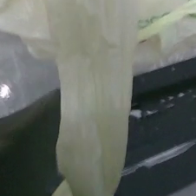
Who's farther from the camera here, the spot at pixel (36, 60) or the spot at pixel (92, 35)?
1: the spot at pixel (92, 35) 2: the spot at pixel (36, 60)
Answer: 2: the spot at pixel (36, 60)
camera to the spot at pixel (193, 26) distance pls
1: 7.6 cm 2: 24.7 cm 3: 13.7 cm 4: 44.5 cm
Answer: 2: 24.7 cm
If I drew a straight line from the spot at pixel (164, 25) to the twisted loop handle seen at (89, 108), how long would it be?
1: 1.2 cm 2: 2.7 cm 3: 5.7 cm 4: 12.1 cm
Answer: 4: 12.1 cm
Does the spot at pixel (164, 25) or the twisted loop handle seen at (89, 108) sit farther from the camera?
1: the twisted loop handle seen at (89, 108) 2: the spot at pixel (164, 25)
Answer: 2: the spot at pixel (164, 25)
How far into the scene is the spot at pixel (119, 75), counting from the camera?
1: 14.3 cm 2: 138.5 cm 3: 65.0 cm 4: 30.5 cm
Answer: 1: 14.3 cm
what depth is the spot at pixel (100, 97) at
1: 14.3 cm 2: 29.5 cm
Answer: 1: 14.3 cm
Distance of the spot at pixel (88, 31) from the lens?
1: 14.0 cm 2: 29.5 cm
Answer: 1: 14.0 cm
